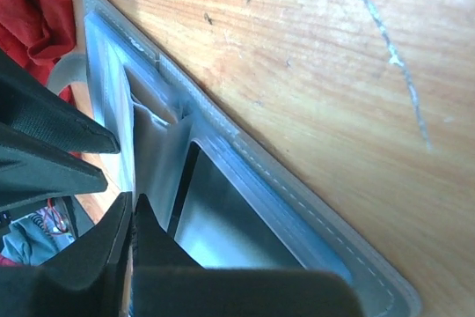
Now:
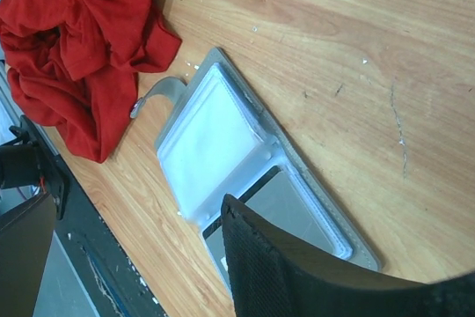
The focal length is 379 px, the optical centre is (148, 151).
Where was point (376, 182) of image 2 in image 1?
[368, 159]
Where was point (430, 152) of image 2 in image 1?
[473, 66]
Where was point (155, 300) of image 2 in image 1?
out of view
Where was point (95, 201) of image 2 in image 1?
[92, 217]
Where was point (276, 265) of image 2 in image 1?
on the gripper
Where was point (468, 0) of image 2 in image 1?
out of view
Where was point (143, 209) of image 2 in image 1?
hidden
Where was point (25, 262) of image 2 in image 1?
on the gripper
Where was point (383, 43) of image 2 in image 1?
out of view
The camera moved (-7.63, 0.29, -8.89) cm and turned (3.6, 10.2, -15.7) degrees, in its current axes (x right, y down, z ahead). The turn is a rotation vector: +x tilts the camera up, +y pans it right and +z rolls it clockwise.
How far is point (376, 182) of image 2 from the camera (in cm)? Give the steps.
In image 1: (368, 159)
Lens distortion: small
Without the rotation = (368, 159) rotated by (-3.6, -10.2, 15.7) degrees = (275, 227)
Disparity in x = 275 − 376 = -101 px
Pixels from centre = 275 − 148 = 127 px
Depth = (focal length × move right − pixels from centre × move ahead) ÷ disparity = (379 × (-7.63) − 127 × (-8.89)) ÷ (-101) = (-2891.77 − (-1129.03)) ÷ (-101) = -1762.74 ÷ (-101) = 17.5 cm
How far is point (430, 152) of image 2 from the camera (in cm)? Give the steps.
In image 1: (473, 66)
Lens distortion: small
Without the rotation = (473, 66) rotated by (-3.6, -10.2, 15.7) degrees = (376, 170)
Disparity in x = 376 − 430 = -54 px
Pixels from centre = 376 − 148 = 228 px
Depth = (focal length × move right − pixels from centre × move ahead) ÷ disparity = (379 × (-7.63) − 228 × (-8.89)) ÷ (-54) = (-2891.77 − (-2026.92)) ÷ (-54) = -864.85 ÷ (-54) = 16.0 cm
